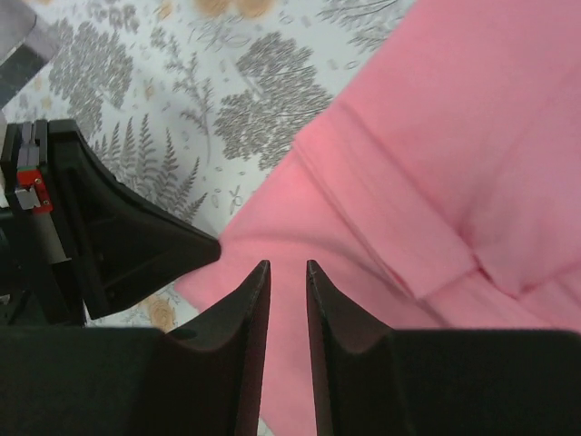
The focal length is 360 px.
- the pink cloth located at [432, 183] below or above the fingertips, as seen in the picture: above
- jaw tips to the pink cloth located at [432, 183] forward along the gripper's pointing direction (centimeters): 5
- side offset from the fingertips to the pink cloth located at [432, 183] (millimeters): 76 to the right
